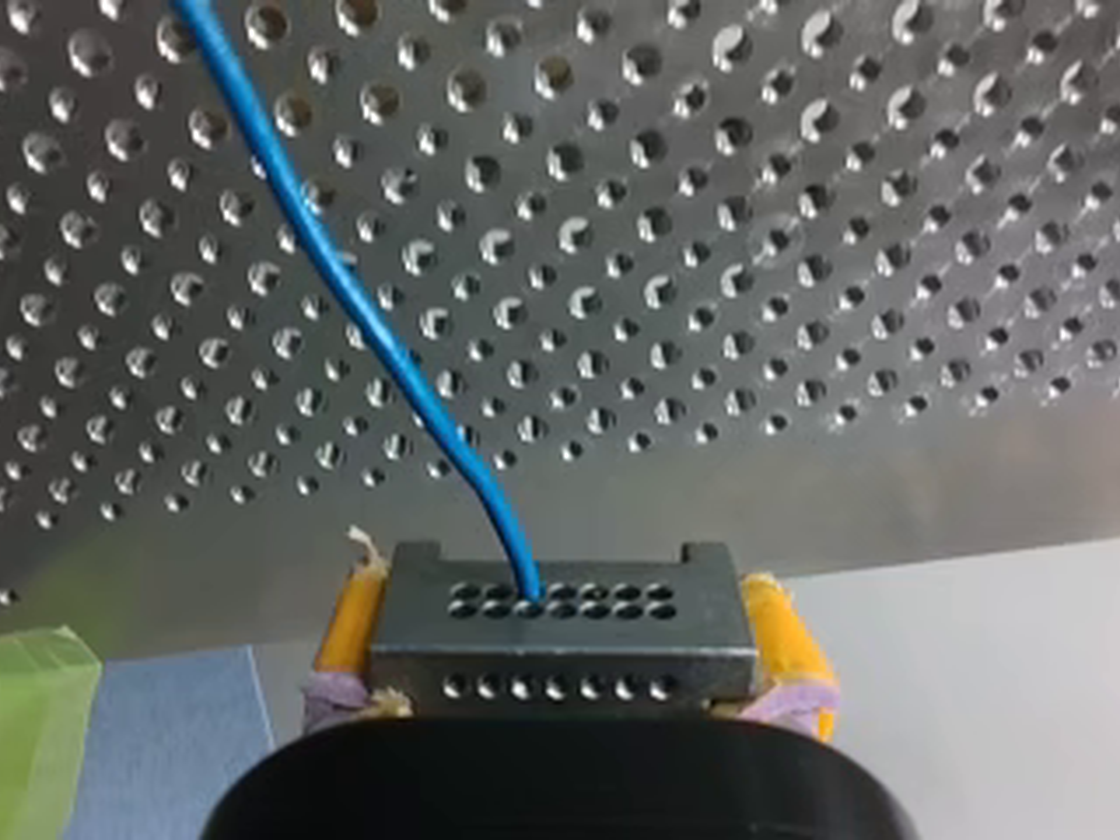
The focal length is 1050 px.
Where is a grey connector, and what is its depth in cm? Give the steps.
Position in the image: (558, 631)
Endpoints: (372, 630), (750, 630)
Apparent size = 750 - 372 = 378 px
Physical size ~ 4.0 cm
Depth = focal length * physical size / apparent size = 1050 * 4.0 / 378 = 11.1 cm
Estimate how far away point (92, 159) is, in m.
0.248
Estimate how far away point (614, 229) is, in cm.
26.4
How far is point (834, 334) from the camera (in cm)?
28.7
